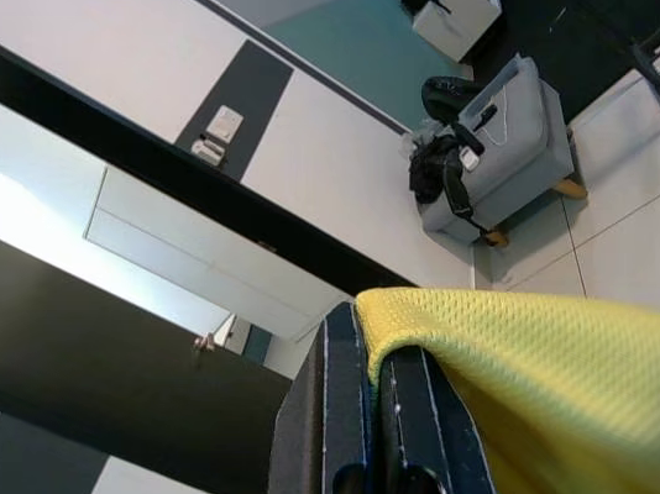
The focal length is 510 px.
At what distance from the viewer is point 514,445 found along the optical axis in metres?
0.092

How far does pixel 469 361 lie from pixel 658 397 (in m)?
0.030

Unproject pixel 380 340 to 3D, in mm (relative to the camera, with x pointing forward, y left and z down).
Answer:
(81, -8, 15)

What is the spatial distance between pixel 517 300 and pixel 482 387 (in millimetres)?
16

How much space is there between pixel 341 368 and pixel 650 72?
1480mm

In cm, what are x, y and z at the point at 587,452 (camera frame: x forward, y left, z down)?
(8.5, -4.4, 3.5)

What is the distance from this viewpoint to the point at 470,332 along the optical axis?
0.278 feet

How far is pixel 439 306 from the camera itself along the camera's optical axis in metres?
0.090

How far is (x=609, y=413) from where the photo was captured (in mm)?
79

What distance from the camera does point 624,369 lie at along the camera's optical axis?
0.265 feet

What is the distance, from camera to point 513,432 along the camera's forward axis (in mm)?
90

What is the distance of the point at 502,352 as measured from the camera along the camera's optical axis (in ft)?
0.270

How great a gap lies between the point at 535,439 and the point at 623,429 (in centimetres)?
1.5

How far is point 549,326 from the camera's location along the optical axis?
0.084 metres

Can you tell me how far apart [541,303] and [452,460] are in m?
0.034

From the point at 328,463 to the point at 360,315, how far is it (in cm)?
3.1

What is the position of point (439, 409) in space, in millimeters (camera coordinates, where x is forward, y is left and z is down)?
(73, -16, 23)

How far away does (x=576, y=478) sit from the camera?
91 mm
